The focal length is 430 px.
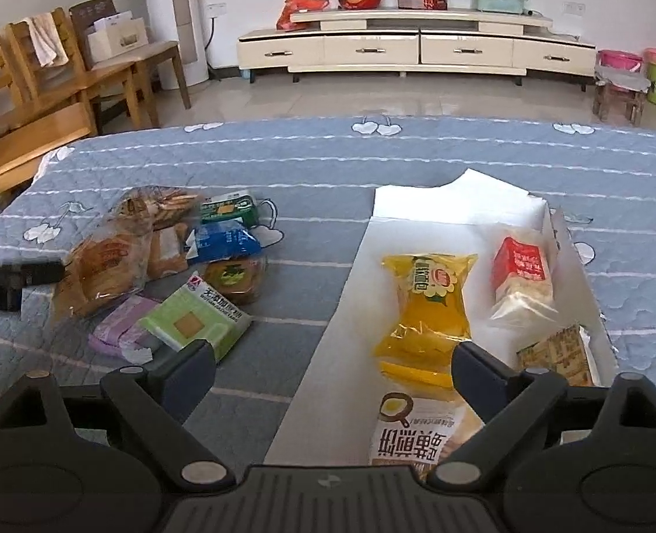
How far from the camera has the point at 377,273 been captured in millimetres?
317

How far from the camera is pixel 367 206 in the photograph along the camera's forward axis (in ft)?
1.303

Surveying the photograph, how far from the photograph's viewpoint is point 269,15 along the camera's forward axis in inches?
95.55

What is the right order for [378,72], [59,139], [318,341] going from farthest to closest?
[378,72]
[59,139]
[318,341]

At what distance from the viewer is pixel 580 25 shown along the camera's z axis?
6.776ft

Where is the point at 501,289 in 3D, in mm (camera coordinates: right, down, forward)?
(112, 15, 269)

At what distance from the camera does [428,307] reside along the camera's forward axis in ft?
0.750

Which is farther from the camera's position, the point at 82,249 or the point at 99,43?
the point at 99,43

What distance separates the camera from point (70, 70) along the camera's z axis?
1.819 metres

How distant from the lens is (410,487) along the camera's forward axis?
0.056 meters

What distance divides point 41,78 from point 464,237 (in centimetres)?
219.8

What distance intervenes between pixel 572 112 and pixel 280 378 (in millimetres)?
2263

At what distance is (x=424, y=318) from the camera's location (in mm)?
227

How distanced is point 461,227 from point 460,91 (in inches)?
84.50

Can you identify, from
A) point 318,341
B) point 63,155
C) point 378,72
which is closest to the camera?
point 318,341

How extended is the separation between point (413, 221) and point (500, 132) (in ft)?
0.792

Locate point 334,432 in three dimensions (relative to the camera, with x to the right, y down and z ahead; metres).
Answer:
(0.003, 0.088, 0.220)

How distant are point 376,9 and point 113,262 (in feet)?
7.824

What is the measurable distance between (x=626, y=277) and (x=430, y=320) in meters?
0.190

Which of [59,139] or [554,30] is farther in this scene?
[554,30]

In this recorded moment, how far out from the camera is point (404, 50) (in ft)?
7.277

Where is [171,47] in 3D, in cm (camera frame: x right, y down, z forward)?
(-90.0, -123.2, 215.4)
